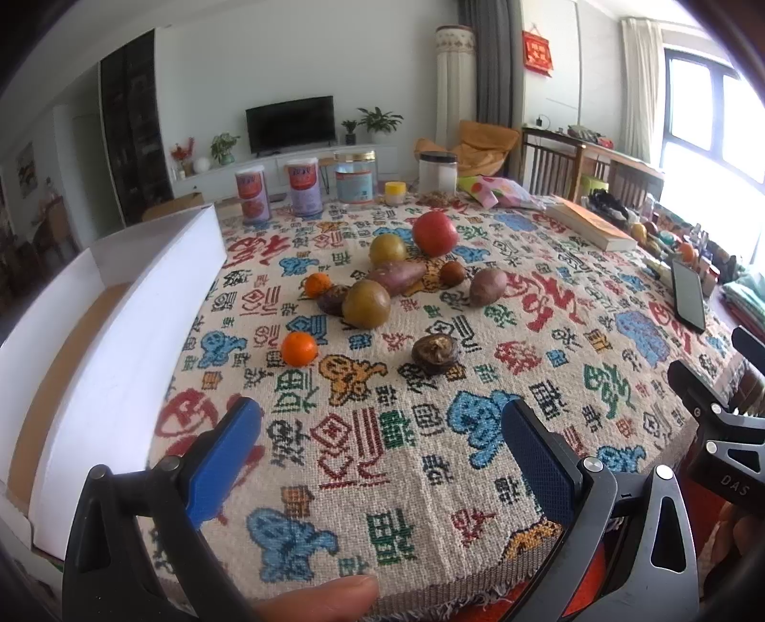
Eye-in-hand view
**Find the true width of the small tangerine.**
About 1.4 inches

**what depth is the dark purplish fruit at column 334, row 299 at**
About 12.4 inches

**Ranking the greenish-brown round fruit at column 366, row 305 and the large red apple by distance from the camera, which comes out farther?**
The large red apple

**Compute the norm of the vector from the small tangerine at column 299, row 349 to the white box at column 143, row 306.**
About 6.3 inches

